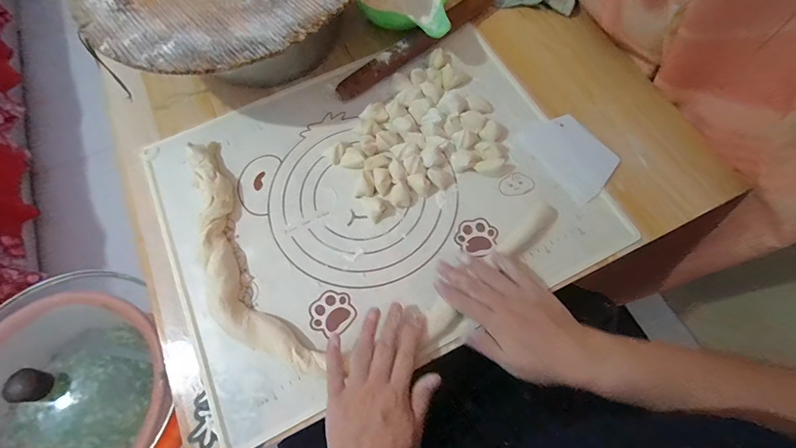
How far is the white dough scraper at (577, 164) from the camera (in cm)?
47.3
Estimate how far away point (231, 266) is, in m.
0.41
